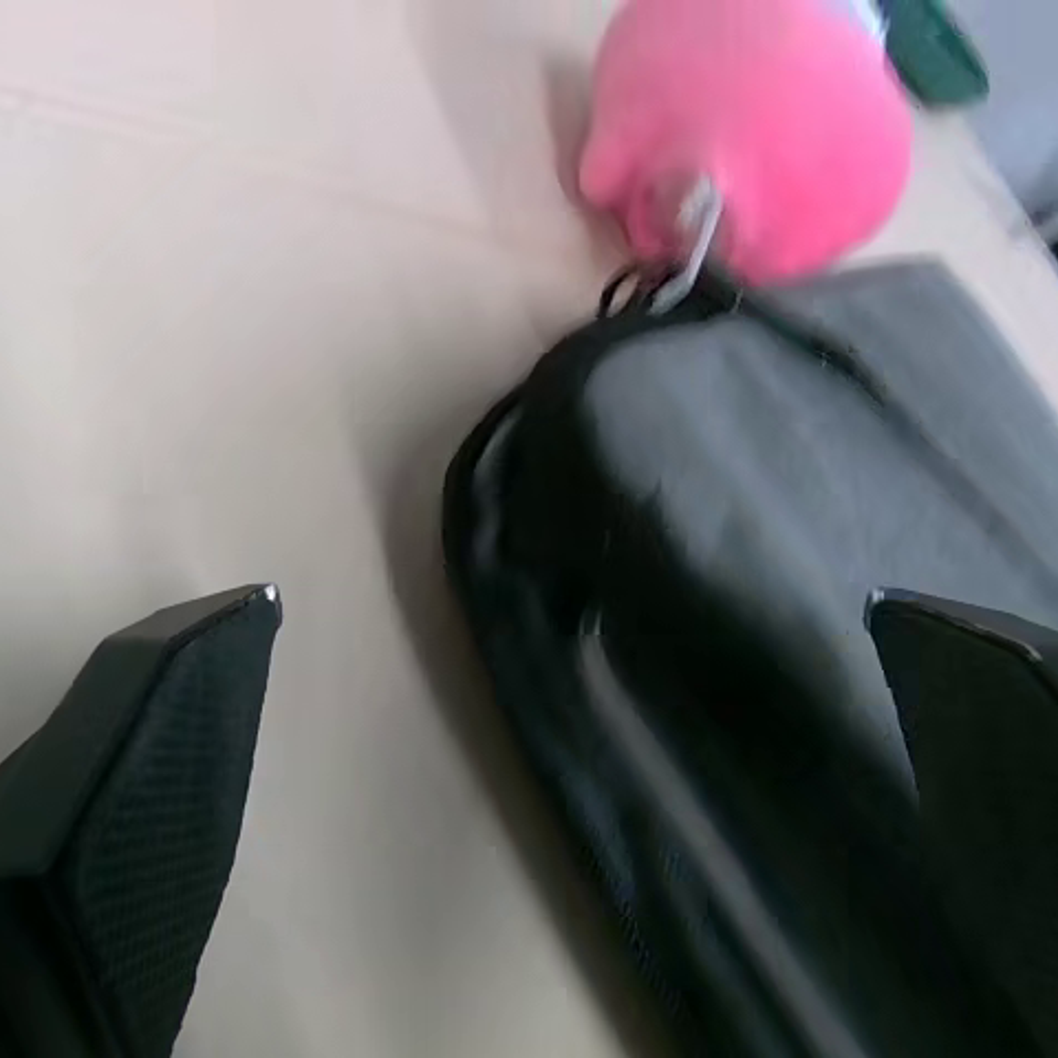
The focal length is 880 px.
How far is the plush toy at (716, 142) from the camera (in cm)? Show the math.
True span ≈ 8.1 cm
Edge pixels: (589, 142), (909, 142)
Apparent span = 909 - 589 = 320 px
Depth = focal length * true span / apparent span = 880 * 8.1 / 320 = 22.3 cm
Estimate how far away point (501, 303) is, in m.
0.20
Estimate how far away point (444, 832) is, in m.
0.12
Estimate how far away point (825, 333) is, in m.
0.19
